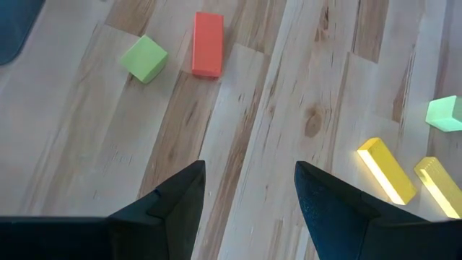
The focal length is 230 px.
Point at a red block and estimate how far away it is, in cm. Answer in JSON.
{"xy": [207, 42], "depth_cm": 23.2}
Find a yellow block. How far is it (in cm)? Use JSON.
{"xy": [374, 152], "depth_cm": 25.5}
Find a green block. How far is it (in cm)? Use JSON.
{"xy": [143, 60], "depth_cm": 21.5}
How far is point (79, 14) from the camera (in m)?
0.223
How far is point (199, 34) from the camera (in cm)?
23.1
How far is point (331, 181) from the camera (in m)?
0.083
